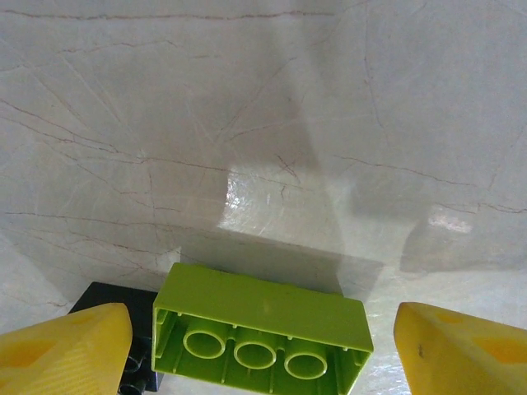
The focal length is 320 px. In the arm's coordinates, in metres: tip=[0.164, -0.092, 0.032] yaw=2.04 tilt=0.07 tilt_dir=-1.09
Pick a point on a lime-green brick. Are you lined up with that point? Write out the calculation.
Lime-green brick: pixel (263, 332)
Spot straight below the gripper: (261, 317)
Error right in the picture ≈ 0.000 m
Error up in the picture ≈ -0.006 m
Picture right, in the arm's axes = (cos(yaw), sin(yaw)) = (cos(2.04), sin(2.04)) = (-0.452, 0.892)
Picture up, in the arm's axes = (-sin(yaw), cos(yaw)) = (-0.892, -0.452)
Move = error right * picture right + error up * picture up = 0.000 * (-0.452, 0.892) + (-0.006) * (-0.892, -0.452) = (0.005, 0.003) m
Goal = tip + move = (0.164, -0.092) + (0.005, 0.003) = (0.169, -0.089) m
Distance to move = sqrt(0.005^2 + 0.003^2) = 0.006 m
Lined up (within 0.02 m)? 0.006 < 0.02, so yes
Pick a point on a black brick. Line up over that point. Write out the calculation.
Black brick: pixel (141, 329)
Spot straight below the gripper: (261, 317)
Error right in the picture ≈ -0.039 m
Error up in the picture ≈ -0.011 m
Picture right, in the arm's axes = (cos(yaw), sin(yaw)) = (cos(2.04), sin(2.04)) = (-0.452, 0.892)
Picture up, in the arm's axes = (-sin(yaw), cos(yaw)) = (-0.892, -0.452)
Move = error right * picture right + error up * picture up = -0.039 * (-0.452, 0.892) + (-0.011) * (-0.892, -0.452) = (0.027, -0.030) m
Goal = tip + move = (0.164, -0.092) + (0.027, -0.030) = (0.191, -0.122) m
Distance to move = sqrt(0.027^2 + (-0.030)^2) = 0.040 m
Already lined up (within 0.02 m)? 0.040 >= 0.02, so no
